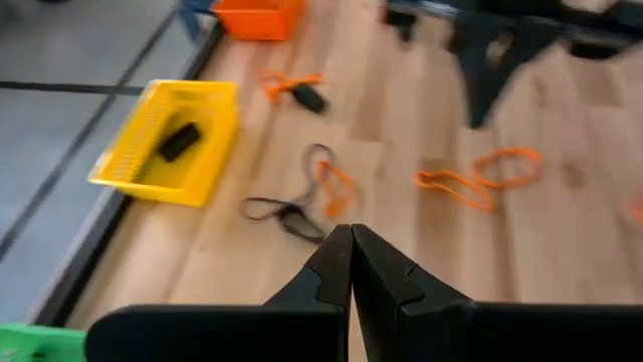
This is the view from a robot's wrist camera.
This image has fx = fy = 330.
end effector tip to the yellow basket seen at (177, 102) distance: 38.8 cm
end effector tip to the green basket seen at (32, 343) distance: 32.3 cm
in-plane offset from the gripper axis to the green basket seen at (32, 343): 25.5 cm left, then 16.3 cm down
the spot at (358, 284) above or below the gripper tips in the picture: below
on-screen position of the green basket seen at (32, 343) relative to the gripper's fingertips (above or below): below
